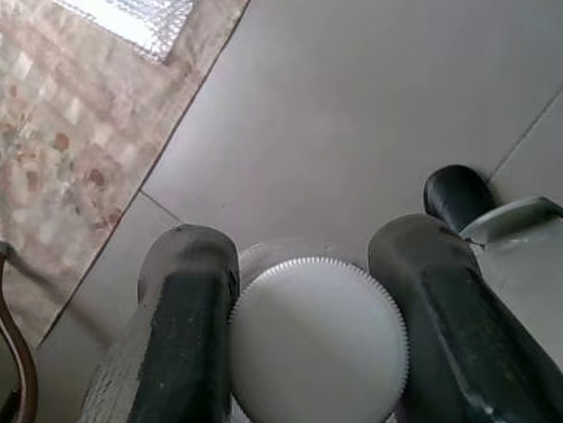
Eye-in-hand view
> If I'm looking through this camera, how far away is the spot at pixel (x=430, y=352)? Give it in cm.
6.8 centimetres
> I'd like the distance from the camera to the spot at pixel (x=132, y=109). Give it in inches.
27.4 inches
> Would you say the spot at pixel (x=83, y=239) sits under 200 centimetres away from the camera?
Yes
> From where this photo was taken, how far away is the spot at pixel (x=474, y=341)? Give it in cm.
6.3 centimetres
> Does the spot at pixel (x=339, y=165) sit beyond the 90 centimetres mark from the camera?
No
